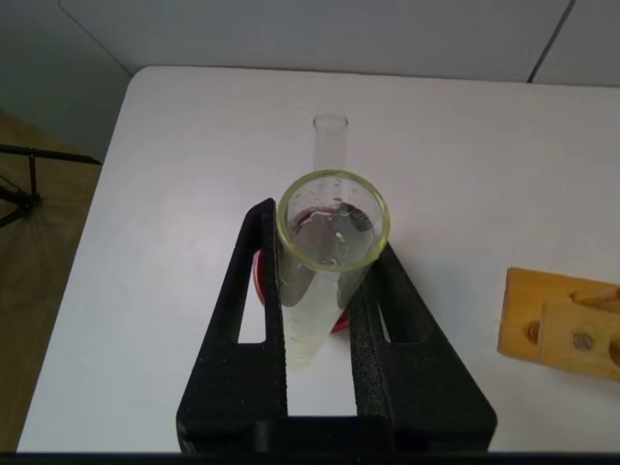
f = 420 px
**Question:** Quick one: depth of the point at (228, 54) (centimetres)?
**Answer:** 40.2 centimetres.

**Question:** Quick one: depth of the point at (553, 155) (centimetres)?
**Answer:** 34.9 centimetres.

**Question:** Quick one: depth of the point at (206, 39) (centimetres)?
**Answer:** 38.0 centimetres.

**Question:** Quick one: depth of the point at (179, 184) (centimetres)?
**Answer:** 40.6 centimetres.

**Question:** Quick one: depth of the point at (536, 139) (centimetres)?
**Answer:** 35.4 centimetres.

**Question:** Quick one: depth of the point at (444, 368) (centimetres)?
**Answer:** 7.8 centimetres.

